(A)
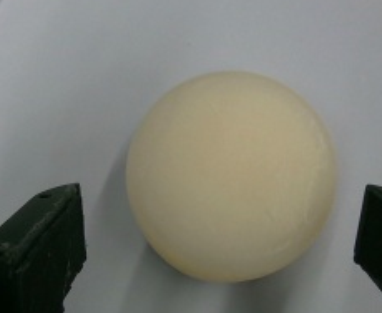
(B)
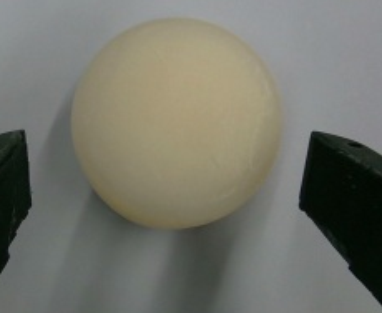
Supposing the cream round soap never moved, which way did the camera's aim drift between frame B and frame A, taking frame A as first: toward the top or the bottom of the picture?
the bottom

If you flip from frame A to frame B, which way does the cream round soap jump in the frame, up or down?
up

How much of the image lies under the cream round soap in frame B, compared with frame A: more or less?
more

